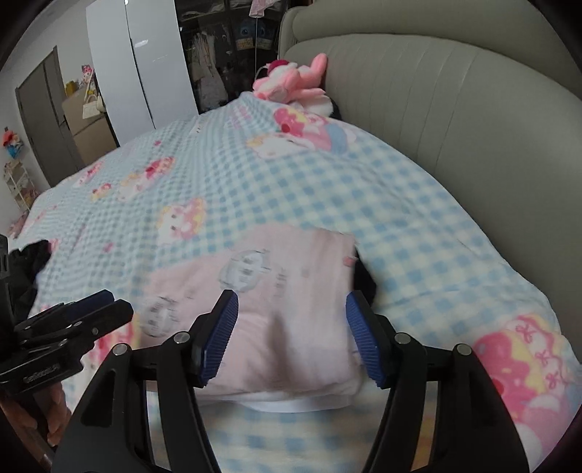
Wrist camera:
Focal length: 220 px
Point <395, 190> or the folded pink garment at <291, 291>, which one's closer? The folded pink garment at <291, 291>
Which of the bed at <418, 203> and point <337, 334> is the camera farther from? The bed at <418, 203>
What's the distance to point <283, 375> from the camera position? 12.4 cm
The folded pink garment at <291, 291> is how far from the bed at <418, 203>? 24.0 cm
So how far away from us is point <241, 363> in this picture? 13.1 cm
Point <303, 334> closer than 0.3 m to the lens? Yes
